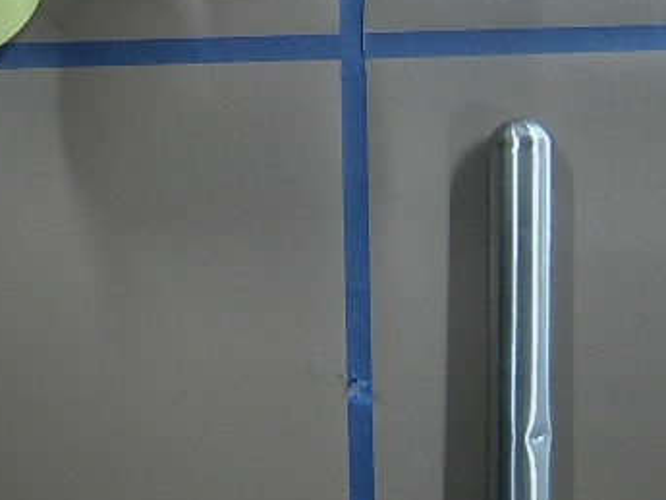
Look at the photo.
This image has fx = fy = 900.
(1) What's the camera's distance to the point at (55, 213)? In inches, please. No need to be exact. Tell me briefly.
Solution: Depth: 13 inches.
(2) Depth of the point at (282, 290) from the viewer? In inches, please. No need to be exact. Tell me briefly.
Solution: The point at (282, 290) sits about 14 inches away.
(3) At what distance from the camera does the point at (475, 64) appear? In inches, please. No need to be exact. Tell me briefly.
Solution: Approximately 14 inches.
